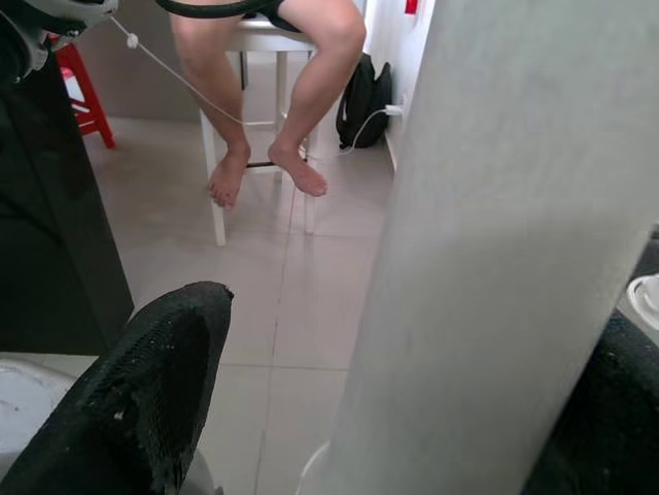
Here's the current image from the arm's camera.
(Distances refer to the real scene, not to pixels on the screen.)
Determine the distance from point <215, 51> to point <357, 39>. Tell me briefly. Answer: 309 mm or so.
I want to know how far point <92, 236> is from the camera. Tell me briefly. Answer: 927 mm, roughly.
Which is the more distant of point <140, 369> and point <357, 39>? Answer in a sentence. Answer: Point <357, 39> is more distant.
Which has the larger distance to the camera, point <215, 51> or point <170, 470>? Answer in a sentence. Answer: Point <215, 51> is the more distant one.
